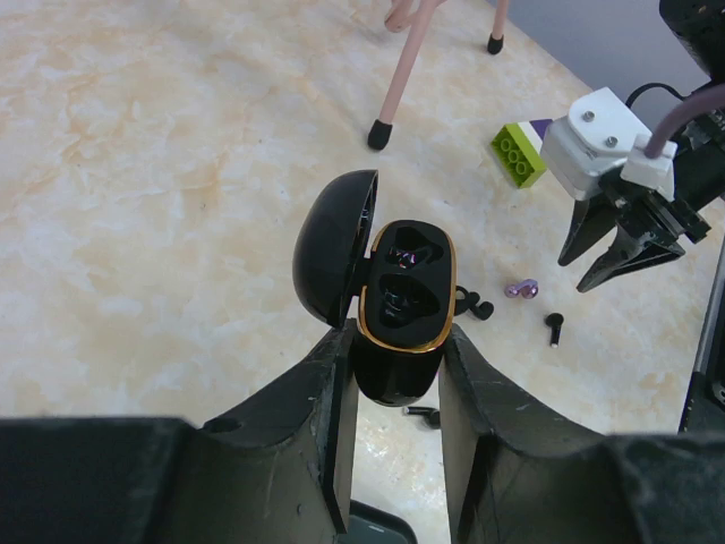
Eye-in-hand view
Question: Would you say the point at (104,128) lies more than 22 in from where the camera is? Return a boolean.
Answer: false

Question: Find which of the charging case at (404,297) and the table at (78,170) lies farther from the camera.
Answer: It would be the table.

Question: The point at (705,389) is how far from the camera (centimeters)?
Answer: Approximately 46.5 cm.

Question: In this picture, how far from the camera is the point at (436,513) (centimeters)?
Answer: Depth: 32.9 cm.

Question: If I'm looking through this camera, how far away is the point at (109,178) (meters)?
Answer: Around 0.370 m.

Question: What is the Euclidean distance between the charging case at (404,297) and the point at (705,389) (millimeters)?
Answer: Around 495 mm.

